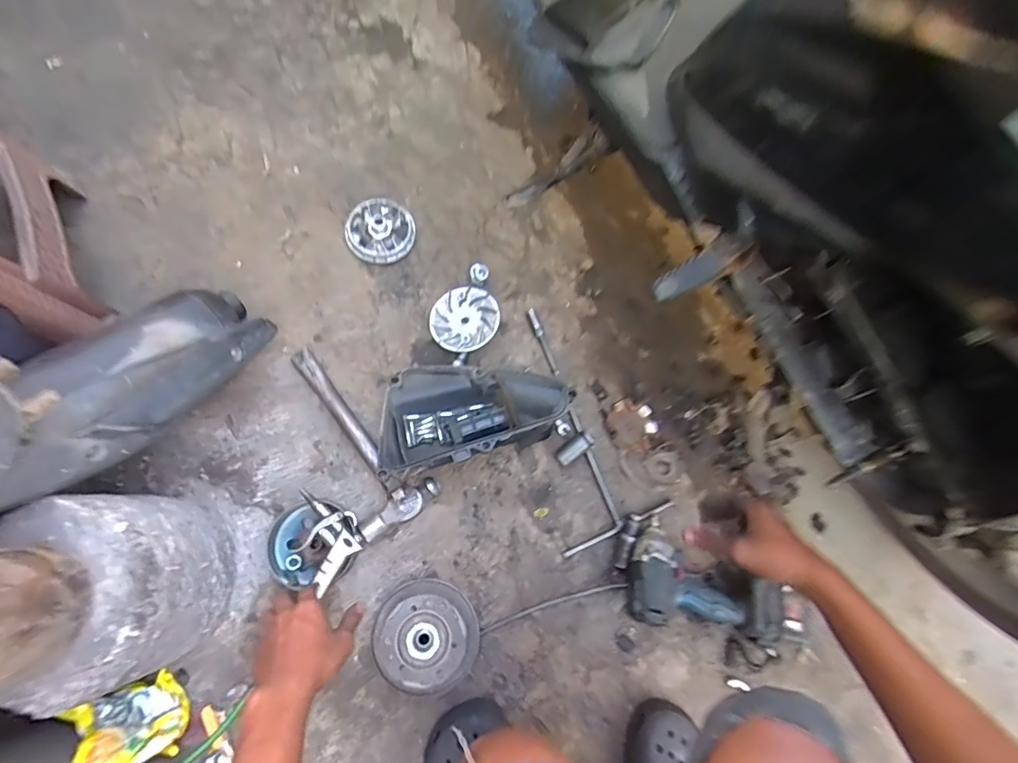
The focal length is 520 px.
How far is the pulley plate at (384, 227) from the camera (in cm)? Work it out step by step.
Edges: (343, 231), (416, 231)
Real size ≈ 12.0 cm
Size in the image = 416 - 343 = 73 px
Depth = focal length × real size / size in the image = 520 × 12.0 / 73 = 85.5 cm
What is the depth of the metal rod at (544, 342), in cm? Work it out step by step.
Edges: (528, 309), (558, 376)
Real size ≈ 12.0 cm
Size in the image = √((558 - 528)² + (376 - 309)²) = 73 px
Depth = focal length × real size / size in the image = 520 × 12.0 / 73 = 85.5 cm
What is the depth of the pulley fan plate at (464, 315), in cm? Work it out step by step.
Edges: (428, 319), (500, 319)
Real size ≈ 11.6 cm
Size in the image = 500 - 428 = 72 px
Depth = focal length × real size / size in the image = 520 × 11.6 / 72 = 83.8 cm
